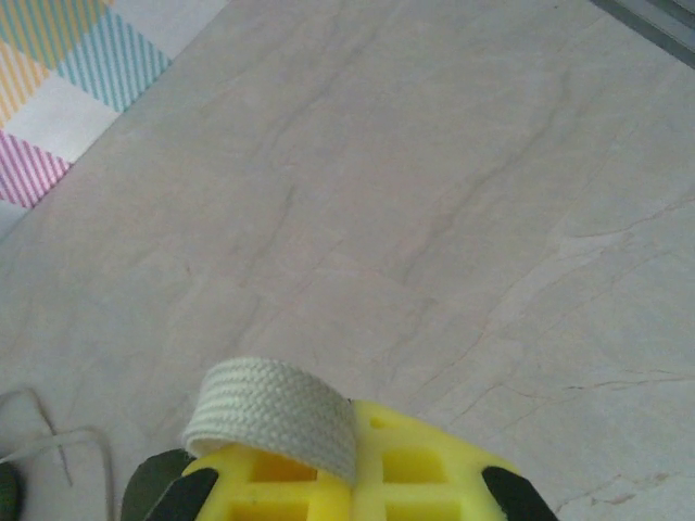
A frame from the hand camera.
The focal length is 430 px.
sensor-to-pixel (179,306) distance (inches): 14.8
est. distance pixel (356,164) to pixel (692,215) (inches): 8.3
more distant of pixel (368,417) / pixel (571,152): pixel (571,152)
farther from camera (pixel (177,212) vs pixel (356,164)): pixel (177,212)
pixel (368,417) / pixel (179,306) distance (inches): 12.9
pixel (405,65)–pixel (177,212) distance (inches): 9.6
